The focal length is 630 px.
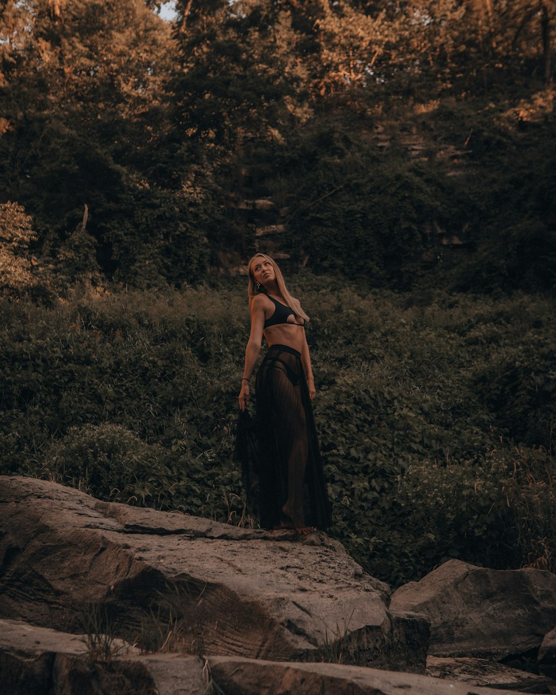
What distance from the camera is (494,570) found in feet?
17.4

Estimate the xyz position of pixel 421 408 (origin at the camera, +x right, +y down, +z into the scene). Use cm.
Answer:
(230, 98, 1016)

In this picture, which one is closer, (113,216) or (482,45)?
(113,216)

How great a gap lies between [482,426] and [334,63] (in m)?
19.1

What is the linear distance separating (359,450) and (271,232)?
1293 cm

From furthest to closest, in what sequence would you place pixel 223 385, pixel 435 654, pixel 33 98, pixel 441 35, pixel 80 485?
pixel 441 35
pixel 33 98
pixel 223 385
pixel 80 485
pixel 435 654

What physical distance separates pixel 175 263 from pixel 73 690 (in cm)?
1659

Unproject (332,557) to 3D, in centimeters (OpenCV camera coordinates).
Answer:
(41, 156, 471)

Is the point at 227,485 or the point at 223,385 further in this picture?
the point at 223,385

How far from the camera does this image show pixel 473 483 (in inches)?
272

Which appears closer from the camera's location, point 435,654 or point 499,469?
point 435,654

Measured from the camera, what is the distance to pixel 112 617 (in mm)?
3756

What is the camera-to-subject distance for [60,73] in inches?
898

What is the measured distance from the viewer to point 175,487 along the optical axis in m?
7.20

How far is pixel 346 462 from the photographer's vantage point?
319 inches

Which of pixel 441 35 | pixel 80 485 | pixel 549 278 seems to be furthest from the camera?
pixel 441 35

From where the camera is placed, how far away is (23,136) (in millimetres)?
21422

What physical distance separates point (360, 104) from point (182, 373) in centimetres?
1772

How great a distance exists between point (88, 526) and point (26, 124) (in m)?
20.4

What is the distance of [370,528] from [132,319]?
272 inches

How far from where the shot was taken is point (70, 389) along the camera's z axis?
947 cm

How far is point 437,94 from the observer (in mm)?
25422

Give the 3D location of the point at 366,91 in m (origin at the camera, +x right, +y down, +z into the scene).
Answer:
(3.46, -10.05, 24.91)
